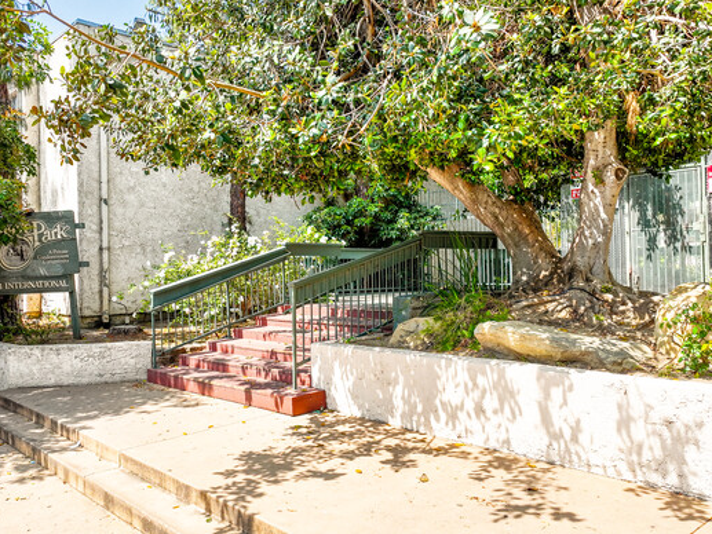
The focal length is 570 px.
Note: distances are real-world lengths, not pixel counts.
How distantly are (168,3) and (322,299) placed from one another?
4877 millimetres

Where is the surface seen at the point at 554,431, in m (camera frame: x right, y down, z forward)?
(1.46, 1.22, 4.33)

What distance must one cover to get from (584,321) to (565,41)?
105 inches

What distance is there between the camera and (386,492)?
153 inches

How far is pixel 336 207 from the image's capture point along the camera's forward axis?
41.5ft

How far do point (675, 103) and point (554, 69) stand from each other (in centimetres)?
111

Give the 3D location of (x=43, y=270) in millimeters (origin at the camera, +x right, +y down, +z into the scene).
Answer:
(-4600, 50, 8194)

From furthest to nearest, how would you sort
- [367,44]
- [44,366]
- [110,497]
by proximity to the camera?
[44,366], [367,44], [110,497]

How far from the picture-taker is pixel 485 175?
6.21 metres

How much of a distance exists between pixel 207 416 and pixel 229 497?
2.25 meters

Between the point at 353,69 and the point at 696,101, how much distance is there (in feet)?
10.5

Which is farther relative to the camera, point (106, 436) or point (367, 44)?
point (367, 44)

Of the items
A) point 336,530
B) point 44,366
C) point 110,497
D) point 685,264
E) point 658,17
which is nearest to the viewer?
point 336,530

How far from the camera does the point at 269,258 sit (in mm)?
8726

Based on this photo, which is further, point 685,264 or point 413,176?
point 685,264

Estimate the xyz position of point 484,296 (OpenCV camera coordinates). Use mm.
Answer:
(1476, 344, 6758)

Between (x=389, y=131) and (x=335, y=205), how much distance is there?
802cm

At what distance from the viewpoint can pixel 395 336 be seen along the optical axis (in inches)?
254

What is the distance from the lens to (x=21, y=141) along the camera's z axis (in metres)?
8.51

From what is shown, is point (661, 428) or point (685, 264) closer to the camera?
point (661, 428)

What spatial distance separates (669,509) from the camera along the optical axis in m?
3.56

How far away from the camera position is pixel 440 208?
1290cm

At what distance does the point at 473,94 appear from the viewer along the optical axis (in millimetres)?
5503
